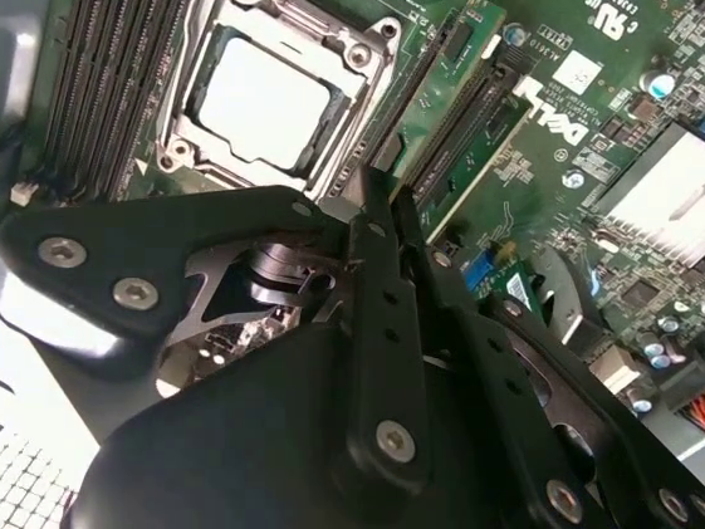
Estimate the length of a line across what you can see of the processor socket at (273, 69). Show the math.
Real size ≈ 7.9 cm
Endpoints: (183, 45), (381, 99)
Apparent size = sqrt((381 - 183)^2 + (99 - 45)^2) = 205 px
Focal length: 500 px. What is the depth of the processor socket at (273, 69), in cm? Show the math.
Distance from the camera = focal length * real size / apparent size = 500 * 7.9 / 205 = 19.3 cm
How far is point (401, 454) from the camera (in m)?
0.063
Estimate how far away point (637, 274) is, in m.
0.217
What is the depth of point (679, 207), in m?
0.186
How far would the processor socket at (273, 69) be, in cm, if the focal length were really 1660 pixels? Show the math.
Distance from the camera = focal length * real size / apparent size = 1660 * 7.9 / 205 = 64.0 cm
